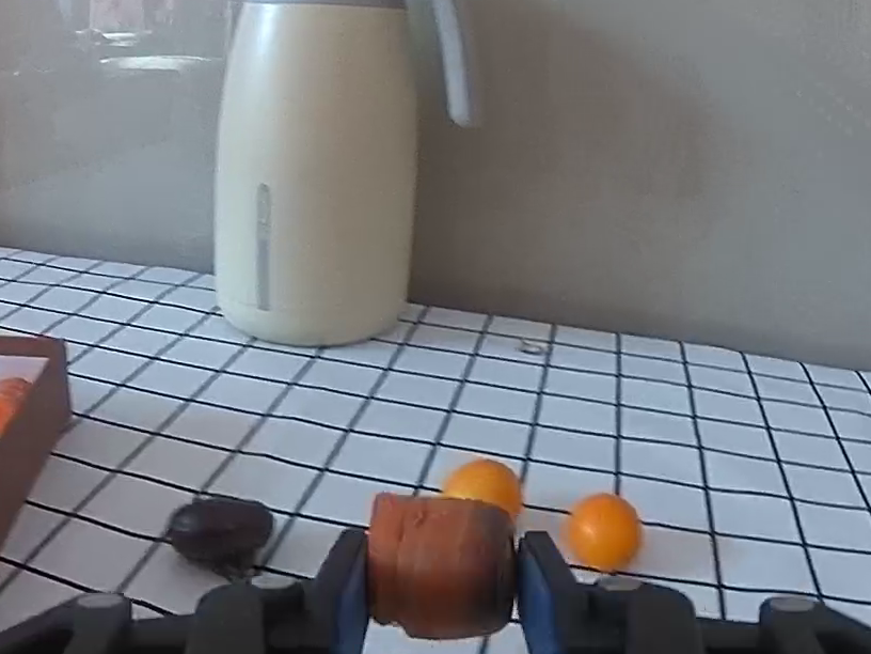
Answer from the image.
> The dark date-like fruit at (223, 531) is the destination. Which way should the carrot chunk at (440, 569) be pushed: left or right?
left
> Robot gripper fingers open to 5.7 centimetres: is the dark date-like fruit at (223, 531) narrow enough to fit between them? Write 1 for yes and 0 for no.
1
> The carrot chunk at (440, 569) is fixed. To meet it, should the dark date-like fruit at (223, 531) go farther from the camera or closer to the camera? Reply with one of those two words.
closer
